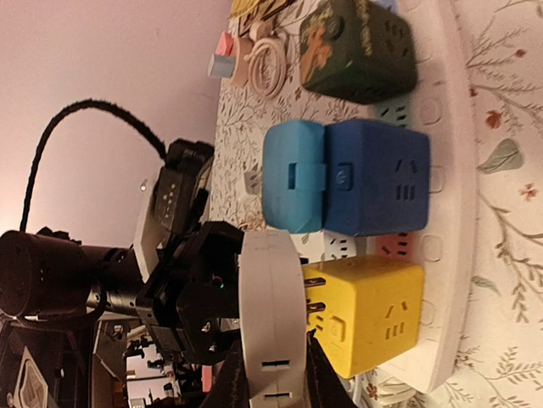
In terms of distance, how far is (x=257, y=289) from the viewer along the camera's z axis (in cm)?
6.9

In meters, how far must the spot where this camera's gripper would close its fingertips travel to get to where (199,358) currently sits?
0.108

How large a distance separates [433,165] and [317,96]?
7.53 inches

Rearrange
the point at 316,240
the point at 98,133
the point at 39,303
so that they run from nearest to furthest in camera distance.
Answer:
the point at 39,303 < the point at 316,240 < the point at 98,133

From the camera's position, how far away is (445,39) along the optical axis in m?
0.134

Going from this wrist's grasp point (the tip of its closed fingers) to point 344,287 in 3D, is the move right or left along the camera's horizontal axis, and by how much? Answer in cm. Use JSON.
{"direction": "right", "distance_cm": 3.6}

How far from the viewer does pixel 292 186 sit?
162mm

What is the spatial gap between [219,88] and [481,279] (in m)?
0.742

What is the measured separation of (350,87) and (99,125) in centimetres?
68.9

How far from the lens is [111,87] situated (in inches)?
24.19

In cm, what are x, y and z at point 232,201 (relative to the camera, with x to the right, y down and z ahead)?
(-8.5, -0.1, 59.7)

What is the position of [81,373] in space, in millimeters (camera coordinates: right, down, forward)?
(-3071, 2732, 3369)

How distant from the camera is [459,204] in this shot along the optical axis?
0.140 metres

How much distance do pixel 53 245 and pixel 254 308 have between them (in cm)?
17.1

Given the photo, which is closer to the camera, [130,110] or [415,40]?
[415,40]

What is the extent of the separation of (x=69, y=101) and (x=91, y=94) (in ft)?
0.195

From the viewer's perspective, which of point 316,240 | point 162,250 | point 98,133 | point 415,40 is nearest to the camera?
point 415,40

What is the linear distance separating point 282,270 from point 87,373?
17.127ft

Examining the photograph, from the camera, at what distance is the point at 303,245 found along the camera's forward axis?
348 millimetres

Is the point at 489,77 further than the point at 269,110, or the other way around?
the point at 269,110

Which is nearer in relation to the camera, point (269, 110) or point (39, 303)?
point (39, 303)

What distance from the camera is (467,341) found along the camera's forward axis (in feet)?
0.499

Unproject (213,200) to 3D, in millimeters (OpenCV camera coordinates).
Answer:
(-153, -6, 734)

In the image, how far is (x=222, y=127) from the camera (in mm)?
659

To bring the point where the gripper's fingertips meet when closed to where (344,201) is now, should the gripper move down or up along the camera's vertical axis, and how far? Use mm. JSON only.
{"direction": "up", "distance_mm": 53}

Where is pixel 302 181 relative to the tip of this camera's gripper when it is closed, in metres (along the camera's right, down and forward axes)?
(0.014, -0.063, 0.059)

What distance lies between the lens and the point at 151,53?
63.0 centimetres
